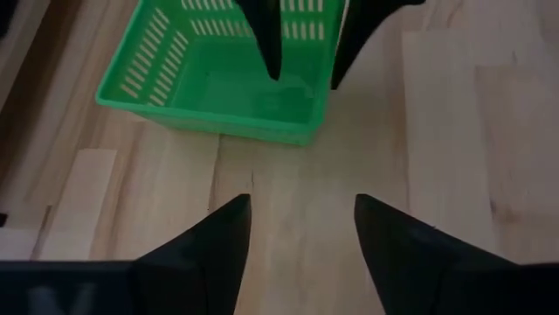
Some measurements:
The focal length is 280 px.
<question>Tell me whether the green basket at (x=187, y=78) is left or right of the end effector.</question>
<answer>left</answer>
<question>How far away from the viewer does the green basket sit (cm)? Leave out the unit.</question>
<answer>25.4</answer>
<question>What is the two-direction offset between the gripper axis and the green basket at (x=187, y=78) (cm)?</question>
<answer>left 9.6, then up 3.9</answer>
